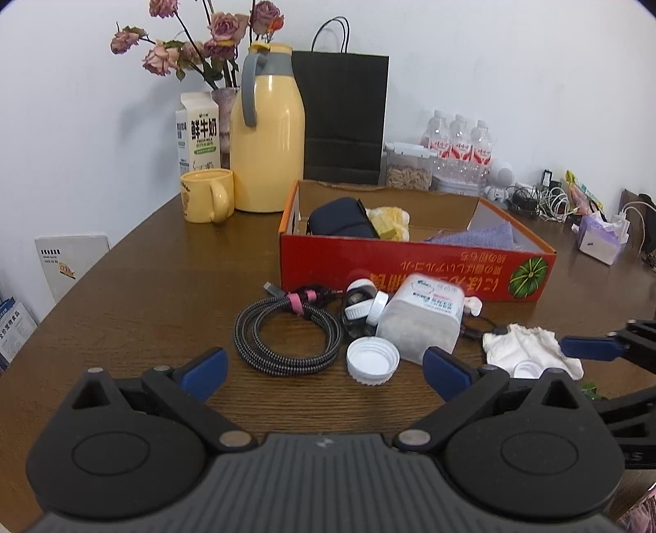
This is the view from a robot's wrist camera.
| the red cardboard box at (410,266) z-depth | 29.4 centimetres. |
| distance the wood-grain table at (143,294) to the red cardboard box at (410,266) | 29.1 centimetres. |
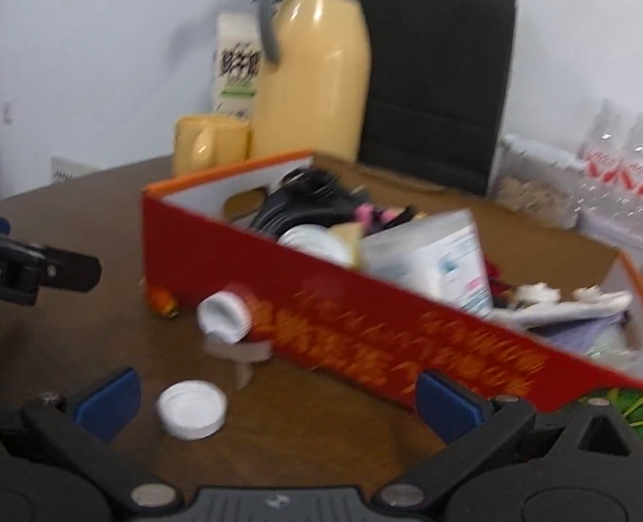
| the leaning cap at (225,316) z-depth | 23.1 centimetres. |
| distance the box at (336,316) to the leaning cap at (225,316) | 6.7 centimetres. |
